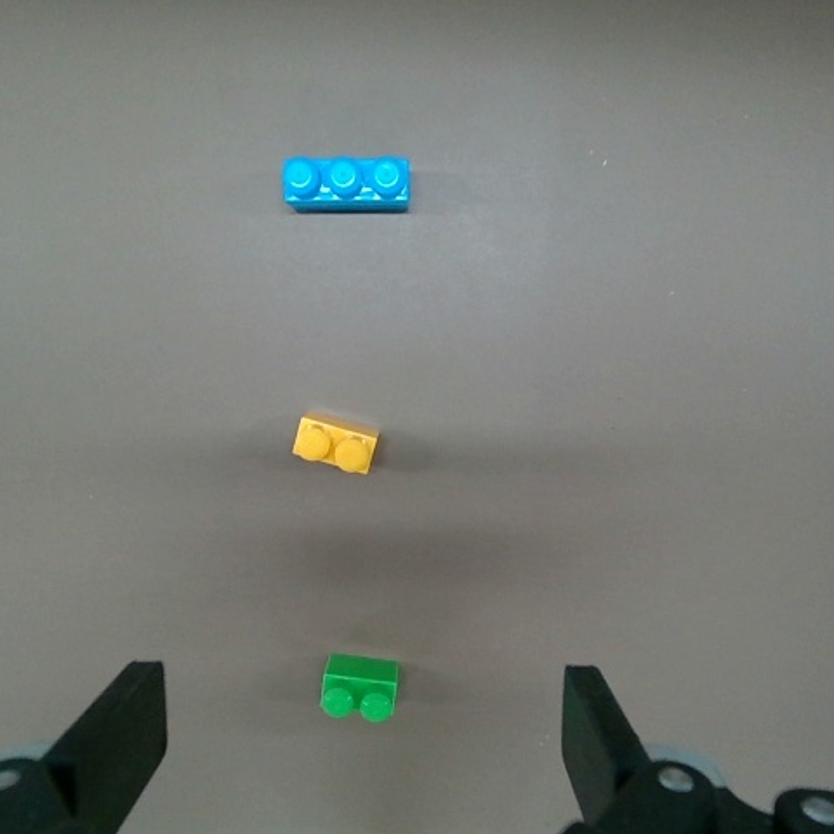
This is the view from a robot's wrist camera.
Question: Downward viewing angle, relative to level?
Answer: 82 deg.

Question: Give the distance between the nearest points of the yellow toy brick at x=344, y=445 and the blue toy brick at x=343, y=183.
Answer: 0.16 metres.

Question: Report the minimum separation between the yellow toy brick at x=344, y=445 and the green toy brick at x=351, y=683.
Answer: 0.18 metres.

